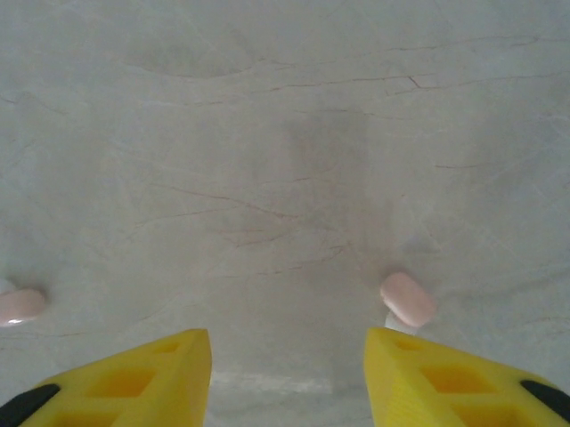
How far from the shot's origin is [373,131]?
0.128 meters

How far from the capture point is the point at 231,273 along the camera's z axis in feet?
0.478

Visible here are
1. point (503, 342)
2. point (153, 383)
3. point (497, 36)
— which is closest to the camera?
point (153, 383)

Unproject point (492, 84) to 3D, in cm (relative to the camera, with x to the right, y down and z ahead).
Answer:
(7.3, -4.5, 12.0)

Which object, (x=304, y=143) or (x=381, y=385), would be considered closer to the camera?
(x=381, y=385)

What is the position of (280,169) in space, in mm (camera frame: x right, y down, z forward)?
(0, -17, 135)

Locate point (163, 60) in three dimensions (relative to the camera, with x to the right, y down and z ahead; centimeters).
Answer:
(-4.4, -5.9, 13.1)

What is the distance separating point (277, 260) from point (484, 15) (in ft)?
0.370

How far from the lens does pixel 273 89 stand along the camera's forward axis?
0.422 feet

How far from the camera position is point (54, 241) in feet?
0.501

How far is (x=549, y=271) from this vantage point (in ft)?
0.428

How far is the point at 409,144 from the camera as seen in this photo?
0.417ft

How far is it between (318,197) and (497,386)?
0.086 meters

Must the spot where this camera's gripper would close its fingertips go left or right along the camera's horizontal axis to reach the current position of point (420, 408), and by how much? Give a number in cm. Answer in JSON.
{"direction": "right", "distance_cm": 2.1}

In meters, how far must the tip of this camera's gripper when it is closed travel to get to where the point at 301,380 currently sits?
0.071

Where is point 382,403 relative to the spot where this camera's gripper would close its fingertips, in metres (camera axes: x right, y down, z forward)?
(0.021, 0.007, -0.015)

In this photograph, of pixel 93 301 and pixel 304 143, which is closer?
pixel 304 143

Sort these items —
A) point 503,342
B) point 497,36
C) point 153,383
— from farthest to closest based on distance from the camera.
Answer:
1. point 503,342
2. point 497,36
3. point 153,383

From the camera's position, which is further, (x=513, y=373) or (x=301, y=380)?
(x=301, y=380)

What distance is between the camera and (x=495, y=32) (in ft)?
0.382

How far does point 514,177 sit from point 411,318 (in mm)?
63

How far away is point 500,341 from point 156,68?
0.564ft

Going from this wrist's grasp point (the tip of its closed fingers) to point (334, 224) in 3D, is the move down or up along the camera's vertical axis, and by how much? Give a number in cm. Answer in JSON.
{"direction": "up", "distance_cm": 3.1}

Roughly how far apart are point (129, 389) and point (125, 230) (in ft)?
0.289

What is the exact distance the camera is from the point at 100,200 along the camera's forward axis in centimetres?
14.6

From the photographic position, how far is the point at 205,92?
0.132 meters

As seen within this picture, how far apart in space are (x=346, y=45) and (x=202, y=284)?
0.109 meters
